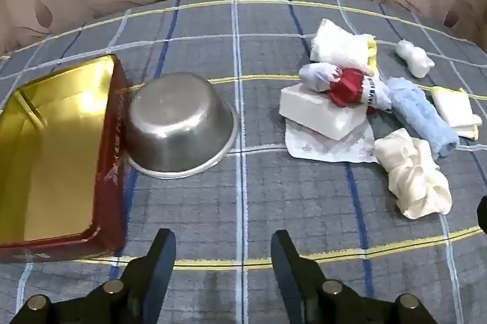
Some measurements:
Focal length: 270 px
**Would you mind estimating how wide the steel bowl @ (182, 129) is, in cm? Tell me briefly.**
Around 11.3 cm, I'd say.

